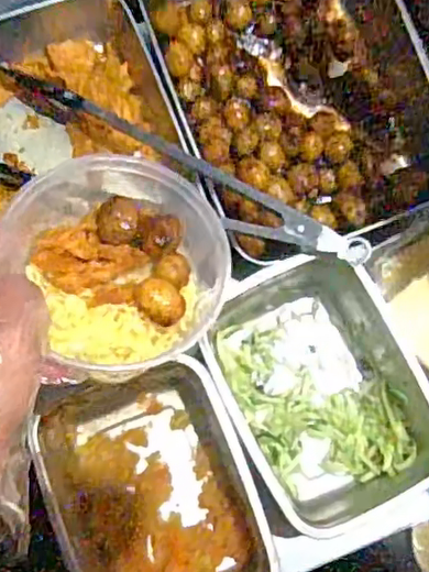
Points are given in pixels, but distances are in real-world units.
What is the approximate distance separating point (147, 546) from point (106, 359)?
19.8 centimetres

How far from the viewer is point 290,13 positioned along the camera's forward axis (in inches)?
22.54

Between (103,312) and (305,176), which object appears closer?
(103,312)

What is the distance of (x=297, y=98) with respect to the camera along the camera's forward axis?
0.581 m

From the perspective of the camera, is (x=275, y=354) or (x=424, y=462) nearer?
(x=424, y=462)

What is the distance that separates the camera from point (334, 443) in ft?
1.654

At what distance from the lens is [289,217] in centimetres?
45.3

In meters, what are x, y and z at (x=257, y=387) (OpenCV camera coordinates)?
(0.035, 0.082, 0.512)

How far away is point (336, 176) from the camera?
0.540 metres

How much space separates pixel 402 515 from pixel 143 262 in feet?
1.029

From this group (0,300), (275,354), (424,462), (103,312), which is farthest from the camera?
(275,354)

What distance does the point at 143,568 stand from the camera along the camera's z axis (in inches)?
18.51

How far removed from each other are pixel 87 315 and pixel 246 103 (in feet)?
0.872

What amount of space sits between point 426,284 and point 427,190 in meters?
0.076

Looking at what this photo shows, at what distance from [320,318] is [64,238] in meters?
0.238

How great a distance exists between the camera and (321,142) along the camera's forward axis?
545mm

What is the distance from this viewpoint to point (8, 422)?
262 millimetres

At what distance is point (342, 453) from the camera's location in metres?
0.500

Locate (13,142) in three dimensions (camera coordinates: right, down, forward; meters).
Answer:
(-0.163, -0.115, 0.547)

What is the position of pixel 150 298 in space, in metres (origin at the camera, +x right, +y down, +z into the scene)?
(-0.036, 0.008, 0.364)

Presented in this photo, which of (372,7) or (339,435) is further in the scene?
(372,7)

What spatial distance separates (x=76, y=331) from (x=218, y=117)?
0.252 meters

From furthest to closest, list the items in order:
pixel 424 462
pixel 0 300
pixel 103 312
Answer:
pixel 424 462 > pixel 103 312 > pixel 0 300
